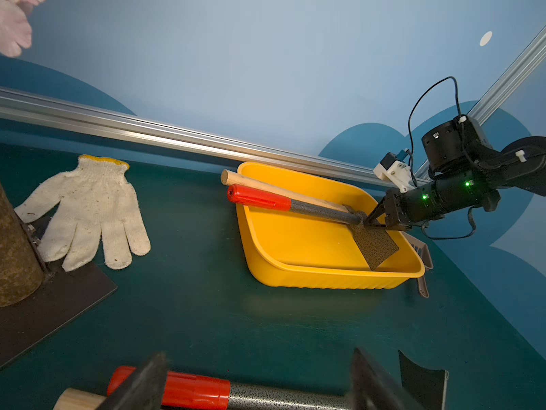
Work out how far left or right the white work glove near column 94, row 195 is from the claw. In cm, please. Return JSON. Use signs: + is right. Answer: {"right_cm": -24.2}
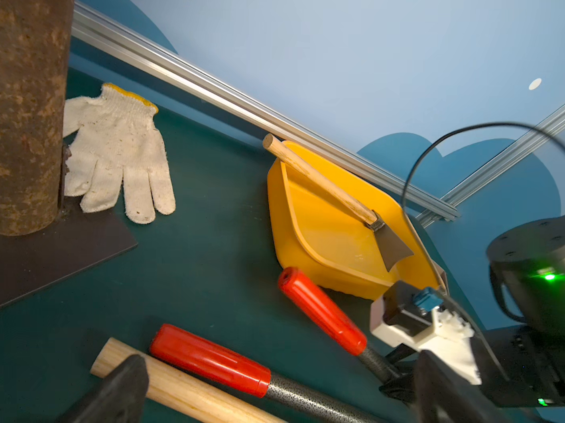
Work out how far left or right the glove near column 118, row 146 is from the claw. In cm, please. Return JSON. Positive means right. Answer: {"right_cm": -19.6}
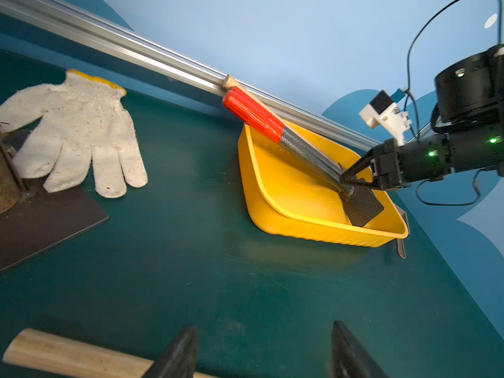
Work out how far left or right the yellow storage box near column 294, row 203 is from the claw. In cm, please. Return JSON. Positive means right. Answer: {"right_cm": 5.6}
